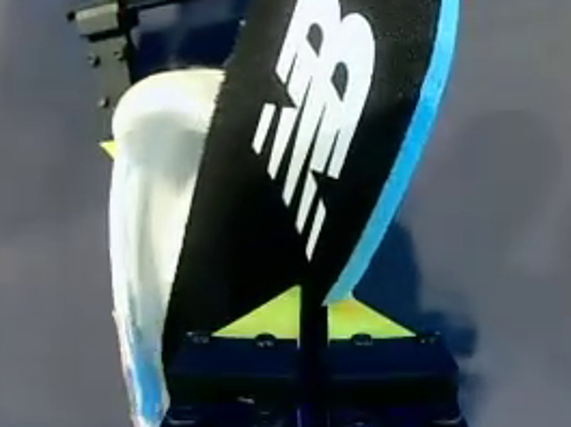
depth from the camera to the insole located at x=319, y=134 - 0.096 m
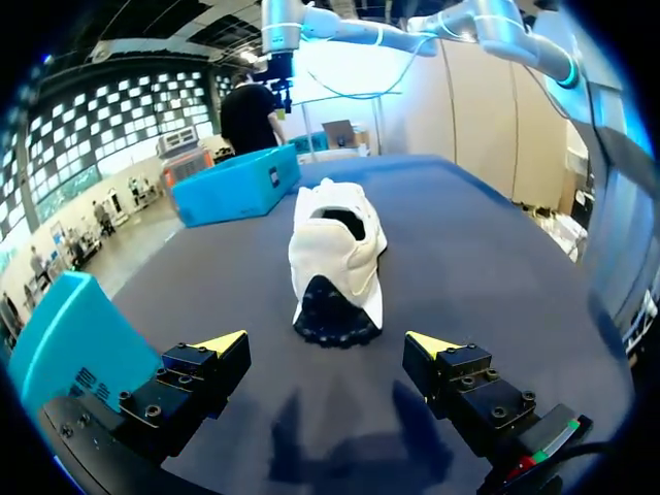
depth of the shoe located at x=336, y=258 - 0.164 m
